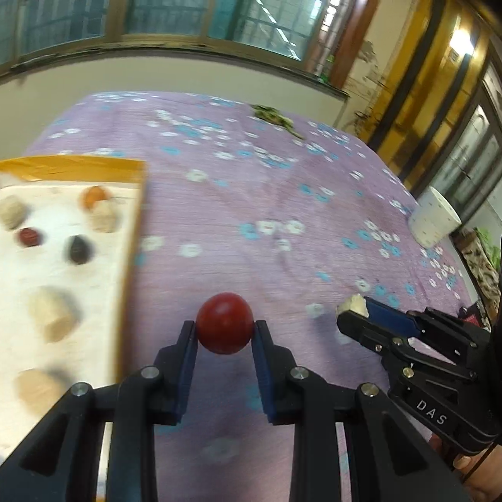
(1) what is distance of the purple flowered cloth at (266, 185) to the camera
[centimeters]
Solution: 31.9 cm
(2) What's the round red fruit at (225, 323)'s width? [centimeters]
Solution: 2.8 cm
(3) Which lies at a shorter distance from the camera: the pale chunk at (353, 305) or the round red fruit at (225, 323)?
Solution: the round red fruit
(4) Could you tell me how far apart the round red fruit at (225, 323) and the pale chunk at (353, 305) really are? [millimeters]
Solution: 103 mm
